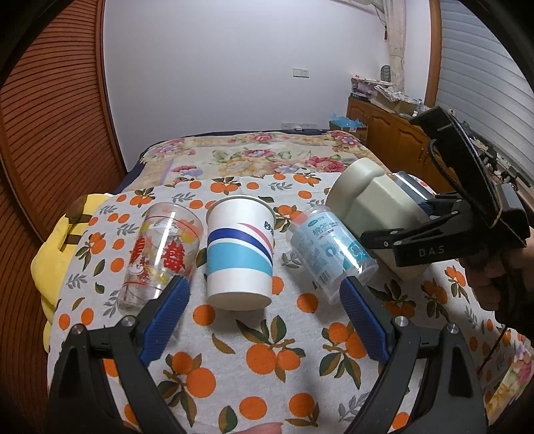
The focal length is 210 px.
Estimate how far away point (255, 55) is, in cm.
145.7
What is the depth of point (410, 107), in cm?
125.3
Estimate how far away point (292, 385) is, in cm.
12.2
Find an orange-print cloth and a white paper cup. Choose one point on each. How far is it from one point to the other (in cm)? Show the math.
Orange-print cloth: at (267, 354), depth ≈ 14.3 cm
White paper cup: at (239, 254), depth ≈ 15.0 cm
Gap across the image ≈ 8.7 cm
Depth gap = 15.0 − 14.3 = 0.7 cm
Total distance = √(gap across the image² + depth gap²) = √(8.7² + 0.7²) = 8.7 cm
